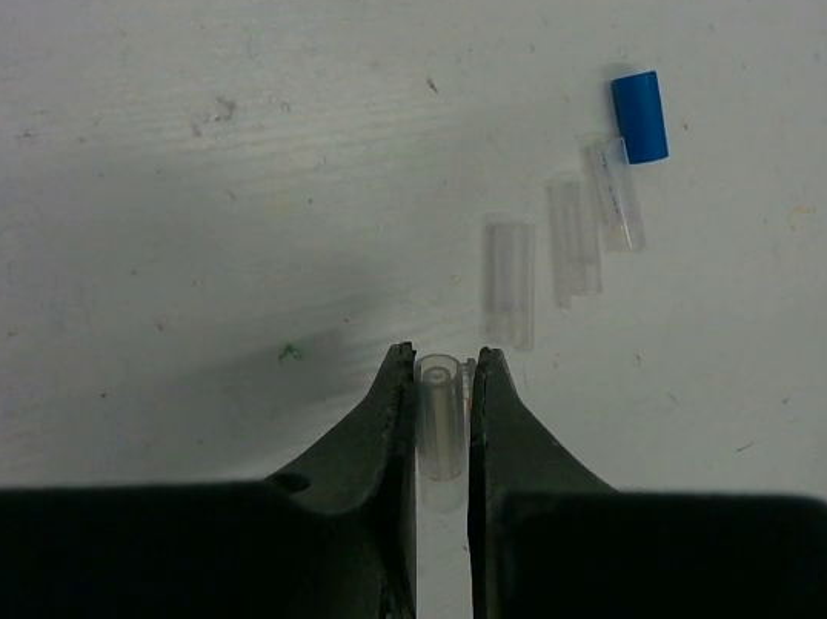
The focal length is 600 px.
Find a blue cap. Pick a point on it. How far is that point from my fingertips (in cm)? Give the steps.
Where the fingertips would meet: at (462, 354), depth ≈ 14.8 cm
Blue cap: at (634, 92), depth ≈ 20.7 cm
Forward = object depth − fingertip depth = 20.7 − 14.8 = 5.9 cm
Right of the fingertips ≈ 5.6 cm
Down from the fingertips ≈ -8.1 cm
Total distance = √(forward² + right² + down²) = √(5.9² + 5.6² + (-8.1)²) = 11.5 cm
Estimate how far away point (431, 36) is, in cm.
18.0
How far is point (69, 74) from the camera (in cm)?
13.8
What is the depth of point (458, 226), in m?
0.190
